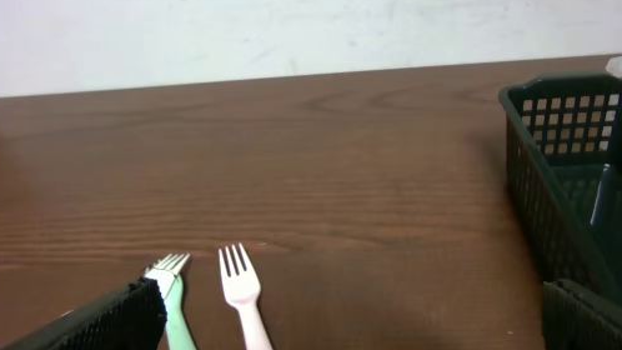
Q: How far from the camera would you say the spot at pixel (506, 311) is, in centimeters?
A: From the viewpoint of this photo, the spot at pixel (506, 311) is 26.5 centimetres away.
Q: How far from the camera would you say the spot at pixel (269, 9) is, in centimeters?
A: From the viewpoint of this photo, the spot at pixel (269, 9) is 54.9 centimetres away.
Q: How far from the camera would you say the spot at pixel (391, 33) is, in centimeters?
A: From the viewpoint of this photo, the spot at pixel (391, 33) is 56.1 centimetres away.
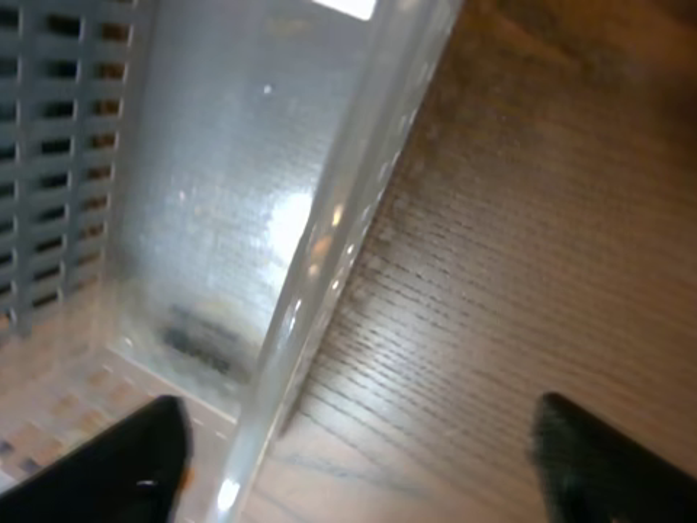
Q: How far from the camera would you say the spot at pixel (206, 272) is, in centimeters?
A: From the viewpoint of this photo, the spot at pixel (206, 272) is 20.6 centimetres away.
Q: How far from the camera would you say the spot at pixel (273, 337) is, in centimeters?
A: From the viewpoint of this photo, the spot at pixel (273, 337) is 20.7 centimetres away.
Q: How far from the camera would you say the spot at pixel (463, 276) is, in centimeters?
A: From the viewpoint of this photo, the spot at pixel (463, 276) is 17.1 centimetres away.
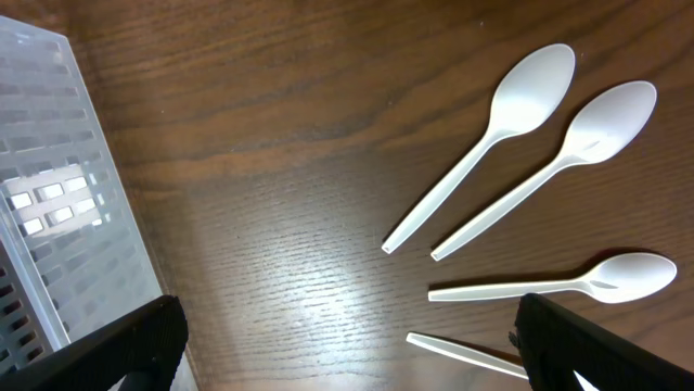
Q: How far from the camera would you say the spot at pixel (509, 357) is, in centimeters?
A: From the viewpoint of this photo, the spot at pixel (509, 357) is 26.3 centimetres away.
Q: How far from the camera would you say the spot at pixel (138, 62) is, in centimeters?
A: From the viewpoint of this photo, the spot at pixel (138, 62) is 22.3 centimetres away.
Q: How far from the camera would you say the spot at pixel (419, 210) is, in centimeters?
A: From the viewpoint of this photo, the spot at pixel (419, 210) is 23.6 centimetres away.
